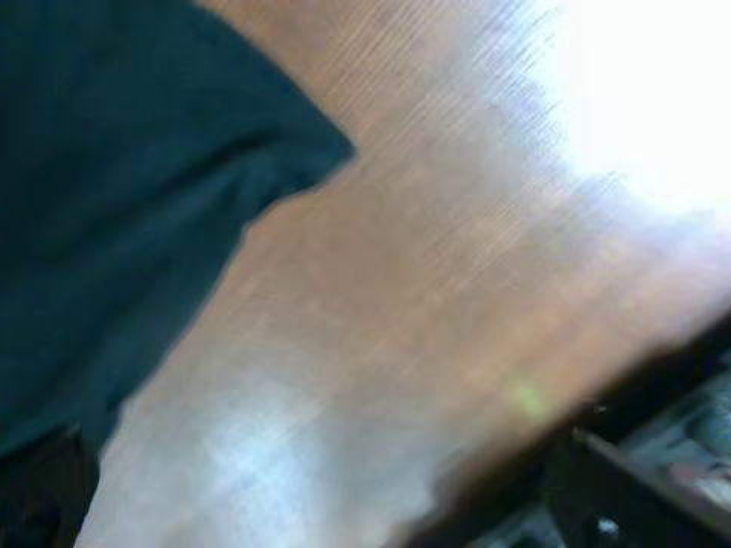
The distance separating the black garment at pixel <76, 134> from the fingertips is 16 centimeters.
